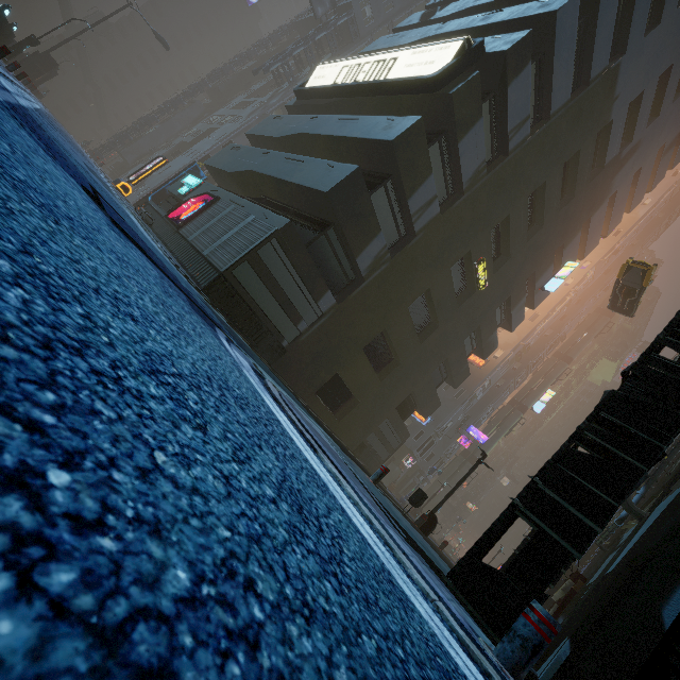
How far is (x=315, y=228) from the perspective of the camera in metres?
12.6

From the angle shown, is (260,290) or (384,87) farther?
(384,87)

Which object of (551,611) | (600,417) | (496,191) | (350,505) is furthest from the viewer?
(496,191)

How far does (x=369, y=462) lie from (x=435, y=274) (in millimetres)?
12037

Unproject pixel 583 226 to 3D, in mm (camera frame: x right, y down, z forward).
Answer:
(17369, -8060, 24219)

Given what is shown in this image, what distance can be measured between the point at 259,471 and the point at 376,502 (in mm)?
4013

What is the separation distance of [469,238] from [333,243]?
7675 millimetres

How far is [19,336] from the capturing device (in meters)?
0.69

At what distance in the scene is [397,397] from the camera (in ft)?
64.1

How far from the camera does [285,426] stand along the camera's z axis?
3.12 m

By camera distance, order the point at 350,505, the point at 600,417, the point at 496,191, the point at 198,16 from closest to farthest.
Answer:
the point at 350,505 → the point at 600,417 → the point at 496,191 → the point at 198,16

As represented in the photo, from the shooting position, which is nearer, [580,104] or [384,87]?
[384,87]

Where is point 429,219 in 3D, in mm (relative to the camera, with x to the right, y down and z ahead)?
(3777, -5074, 14305)

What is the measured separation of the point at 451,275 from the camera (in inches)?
671

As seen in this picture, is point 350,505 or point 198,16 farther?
point 198,16

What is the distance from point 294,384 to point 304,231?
6.12 m

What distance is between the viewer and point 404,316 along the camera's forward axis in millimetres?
16344

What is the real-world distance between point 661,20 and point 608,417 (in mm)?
24717

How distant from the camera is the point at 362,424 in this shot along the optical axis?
61.3 ft

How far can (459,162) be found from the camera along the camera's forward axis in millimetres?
13820

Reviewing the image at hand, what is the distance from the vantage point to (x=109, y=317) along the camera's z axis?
4.13ft

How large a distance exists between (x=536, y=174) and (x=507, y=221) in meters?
2.50

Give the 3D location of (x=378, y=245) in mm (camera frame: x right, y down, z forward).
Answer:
(1521, -3688, 13336)
